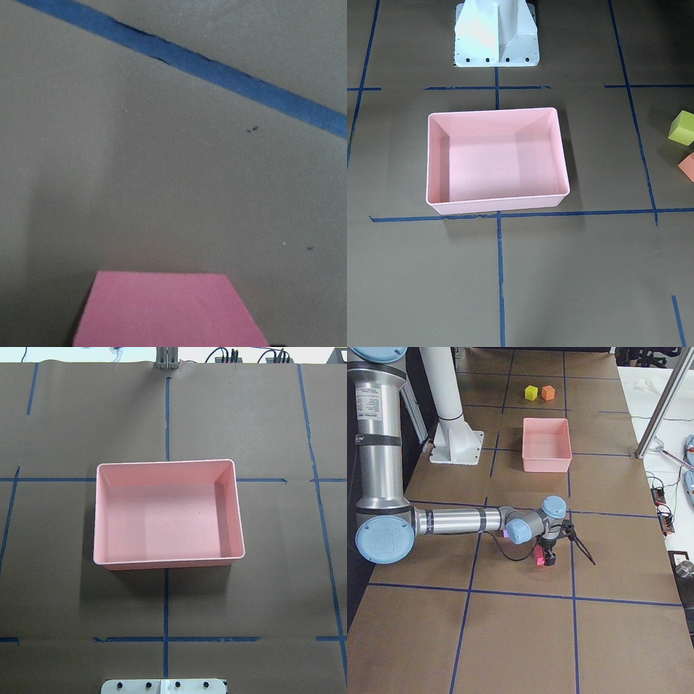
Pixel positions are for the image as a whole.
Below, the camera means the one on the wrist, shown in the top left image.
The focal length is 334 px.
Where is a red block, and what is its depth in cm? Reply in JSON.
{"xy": [164, 309], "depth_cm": 12.6}
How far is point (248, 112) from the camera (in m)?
0.16
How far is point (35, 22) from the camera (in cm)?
15.2
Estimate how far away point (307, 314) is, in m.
0.17
